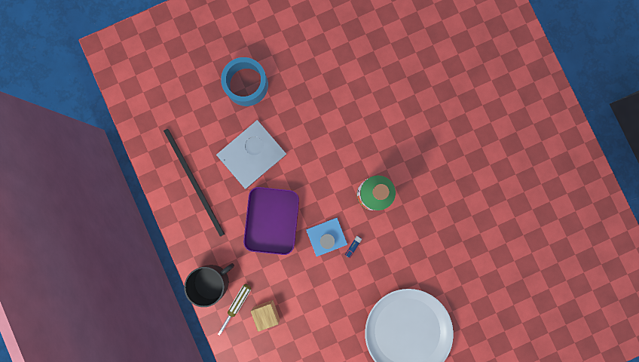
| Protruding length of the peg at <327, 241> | 0.016 metres |
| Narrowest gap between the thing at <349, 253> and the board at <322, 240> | 0.006 metres |
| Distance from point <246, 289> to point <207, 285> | 0.087 metres |
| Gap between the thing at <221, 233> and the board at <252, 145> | 0.067 metres |
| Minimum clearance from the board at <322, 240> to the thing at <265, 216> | 0.022 metres |
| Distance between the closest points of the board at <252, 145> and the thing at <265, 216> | 0.012 metres |
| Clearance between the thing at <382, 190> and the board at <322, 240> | 0.059 metres |
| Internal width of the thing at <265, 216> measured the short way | 0.106 metres |
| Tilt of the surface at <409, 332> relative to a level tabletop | 0 deg |
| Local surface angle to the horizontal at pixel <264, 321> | 0 deg |
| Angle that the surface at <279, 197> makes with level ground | 0 deg |
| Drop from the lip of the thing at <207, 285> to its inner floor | 0.065 metres |
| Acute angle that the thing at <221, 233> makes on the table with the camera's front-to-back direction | 26 deg |
